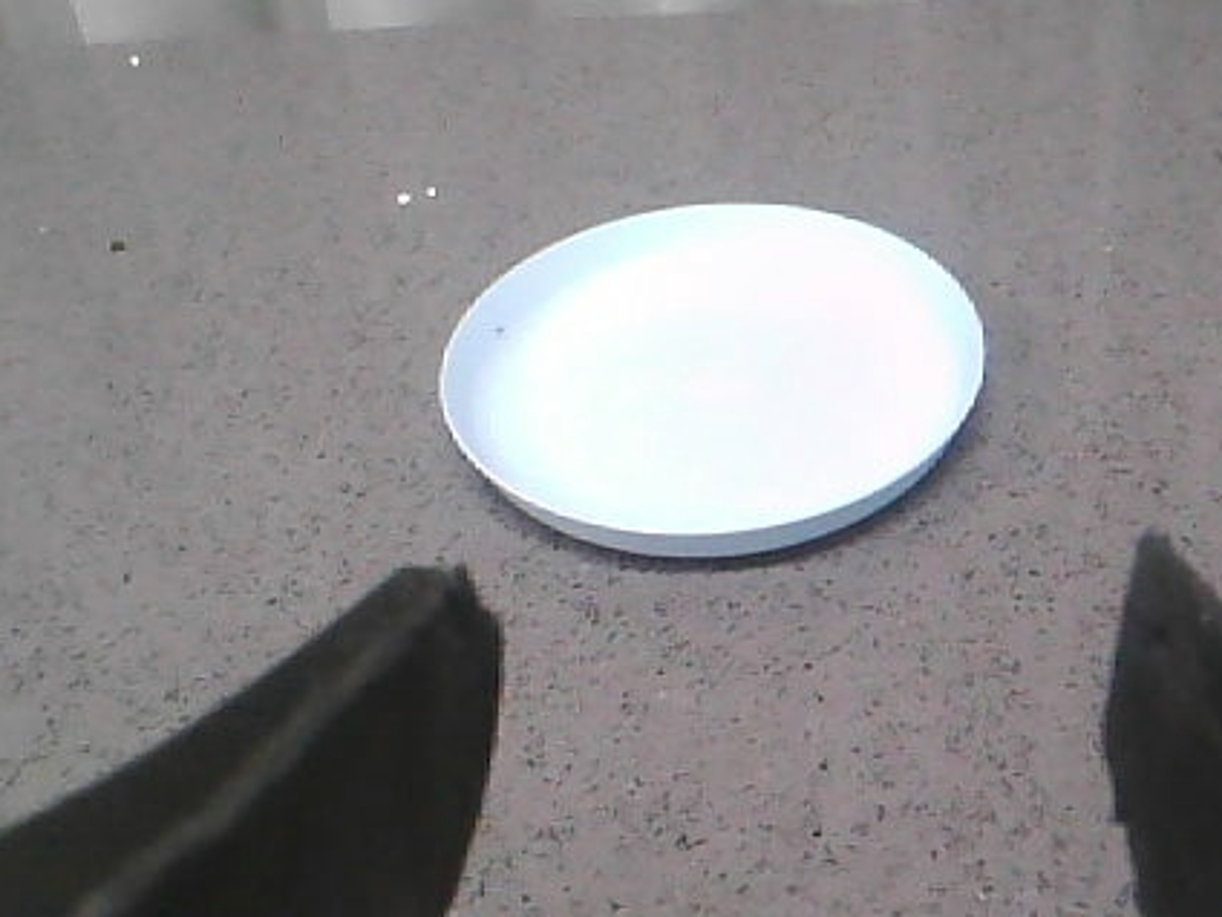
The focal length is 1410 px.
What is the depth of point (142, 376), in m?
0.51
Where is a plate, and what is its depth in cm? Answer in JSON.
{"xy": [698, 382], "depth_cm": 49.9}
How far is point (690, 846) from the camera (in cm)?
34.9
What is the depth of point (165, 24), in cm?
75.3
